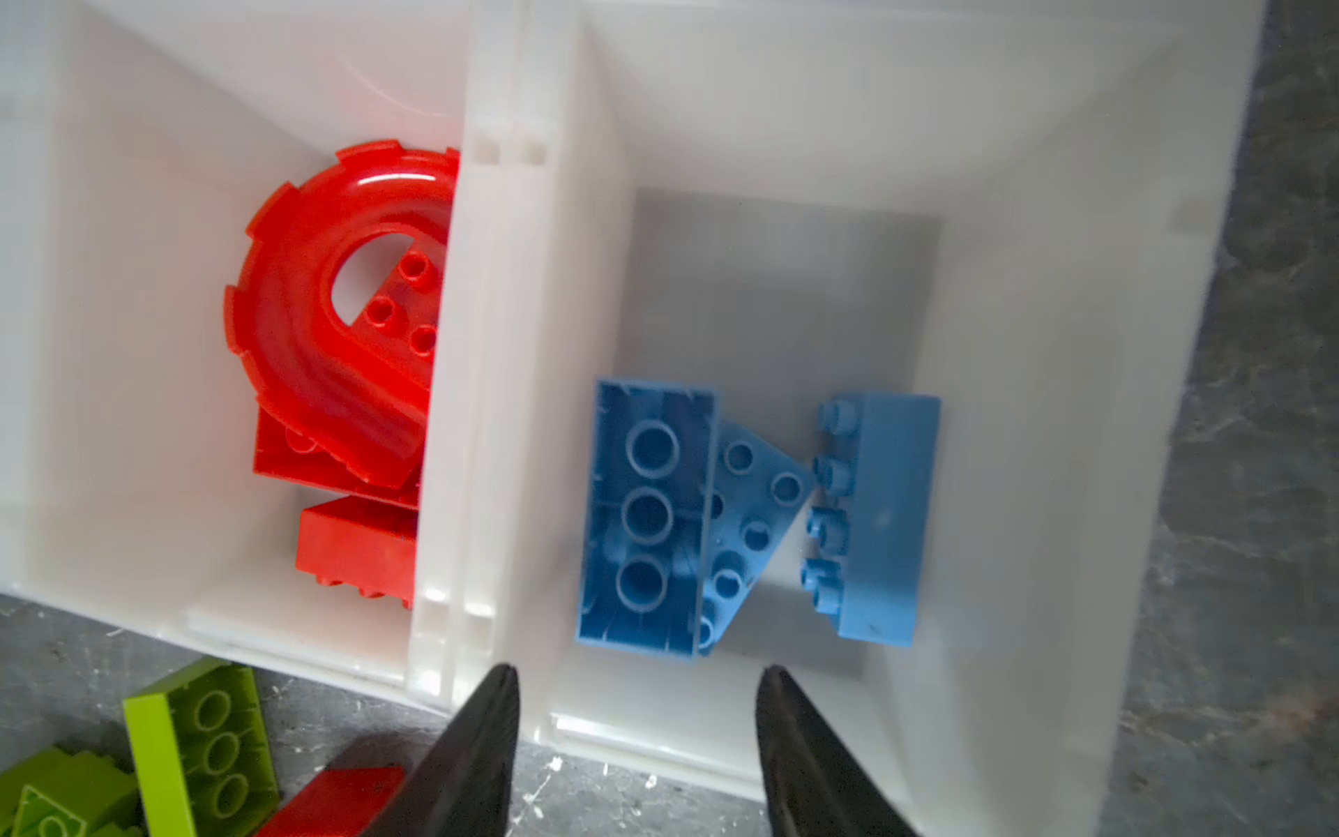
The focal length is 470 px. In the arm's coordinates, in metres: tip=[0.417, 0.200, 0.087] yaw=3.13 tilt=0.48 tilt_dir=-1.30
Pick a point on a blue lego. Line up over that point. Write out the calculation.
Blue lego: pixel (881, 431)
Going straight down, the gripper lands at: (666, 627)
Gap right in the image ≈ 0.055 m
Gap up in the image ≈ 0.049 m
Image right, in the arm's axes = (cos(yaw), sin(yaw)) = (cos(3.13), sin(3.13)) = (-1.000, 0.012)
Image up, in the arm's axes = (-sin(yaw), cos(yaw)) = (-0.012, -1.000)
Move = gap right × image right + gap up × image up = 0.055 × (-1.000, 0.012) + 0.049 × (-0.012, -1.000) = (-0.056, -0.048) m
New position = tip + move = (0.417, 0.200) + (-0.056, -0.048) = (0.361, 0.152) m
Distance to move = √((-0.056)² + (-0.048)²) = 0.074 m
Lined up to begin with (within 0.02 m)? 0.074 ≥ 0.02, so no
